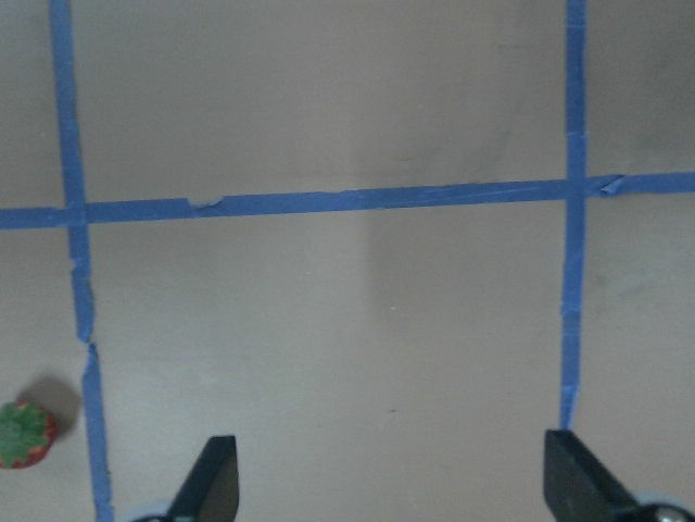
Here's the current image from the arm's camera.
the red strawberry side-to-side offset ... Left by 16.1 cm
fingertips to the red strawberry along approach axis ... 6.7 cm
